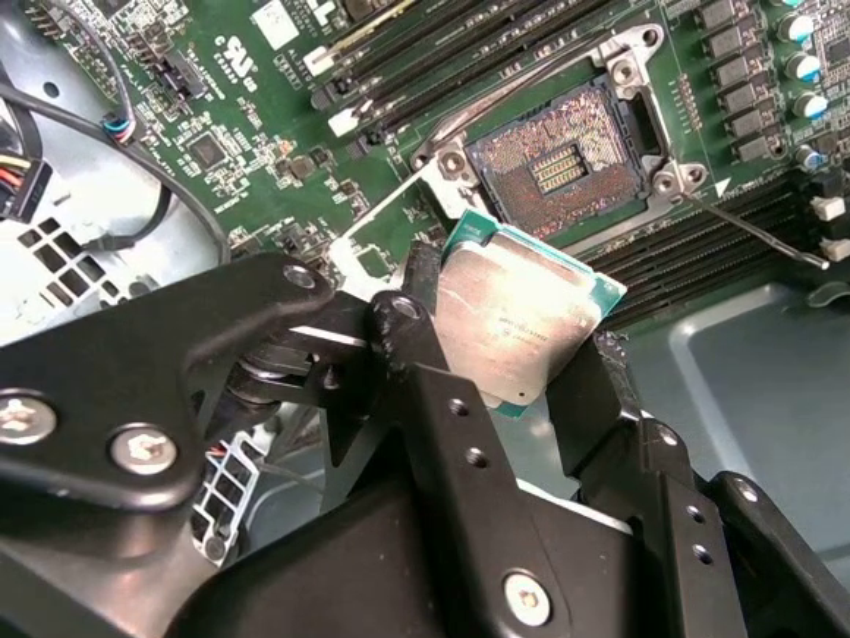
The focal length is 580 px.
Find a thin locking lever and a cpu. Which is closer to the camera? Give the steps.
Thin locking lever: at (762, 235), depth: about 19.6 cm
Cpu: at (513, 330), depth: about 15.0 cm
Depths: 15.0 < 19.6
Closer to the camera: cpu
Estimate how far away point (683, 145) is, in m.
0.225
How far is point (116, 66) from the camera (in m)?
0.202
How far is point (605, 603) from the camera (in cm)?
7.6
